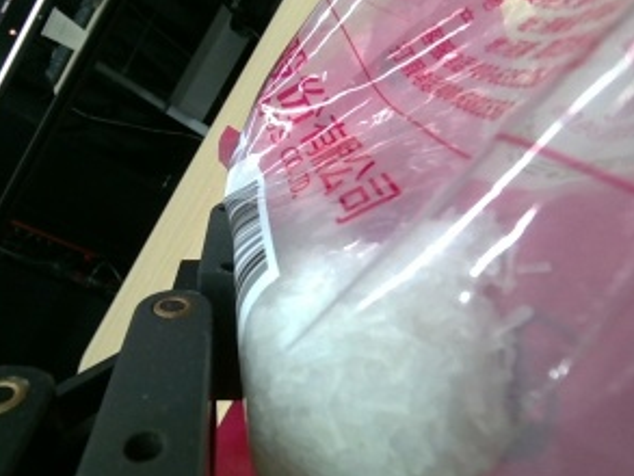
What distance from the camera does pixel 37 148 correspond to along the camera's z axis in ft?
3.394

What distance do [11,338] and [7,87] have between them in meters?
0.836

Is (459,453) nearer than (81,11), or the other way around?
(459,453)

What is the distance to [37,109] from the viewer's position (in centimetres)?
151.5

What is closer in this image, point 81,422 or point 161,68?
point 81,422

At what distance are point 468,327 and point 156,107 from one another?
1729 millimetres

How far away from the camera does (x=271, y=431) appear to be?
0.066 meters

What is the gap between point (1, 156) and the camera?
5.158 feet

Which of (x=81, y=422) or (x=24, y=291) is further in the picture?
(x=24, y=291)

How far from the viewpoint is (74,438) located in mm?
62

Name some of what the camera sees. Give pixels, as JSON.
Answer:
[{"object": "pink bag", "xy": [500, 247]}]

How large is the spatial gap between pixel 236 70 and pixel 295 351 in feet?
5.988

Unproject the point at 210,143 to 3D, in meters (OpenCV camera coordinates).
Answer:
(-0.118, -0.104, 0.509)

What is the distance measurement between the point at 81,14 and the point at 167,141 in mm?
609

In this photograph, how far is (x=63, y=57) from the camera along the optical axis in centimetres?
138.8

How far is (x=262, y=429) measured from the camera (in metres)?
0.067

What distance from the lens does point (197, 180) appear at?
1.622ft

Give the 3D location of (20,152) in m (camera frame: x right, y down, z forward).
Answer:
(-1.065, -0.308, 1.576)
